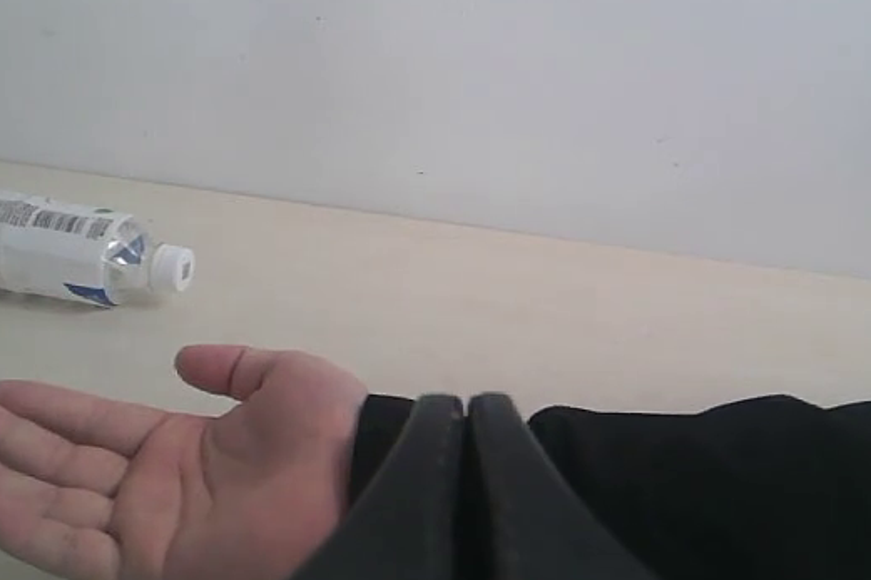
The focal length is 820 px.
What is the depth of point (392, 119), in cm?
69.0
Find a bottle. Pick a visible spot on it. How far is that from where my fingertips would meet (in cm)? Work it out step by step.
Where the fingertips would meet: at (470, 457), depth ≈ 12.0 cm
Bottle: at (45, 248), depth ≈ 52.0 cm
Forward = object depth - fingertip depth = 52.0 - 12.0 = 40.0 cm
Right of the fingertips ≈ -26.1 cm
Down from the fingertips ≈ -2.0 cm
Total distance = √(forward² + right² + down²) = √(40.0² + (-26.1)² + (-2.0)²) = 47.8 cm
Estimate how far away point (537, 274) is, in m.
0.650
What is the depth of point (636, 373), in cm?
53.8
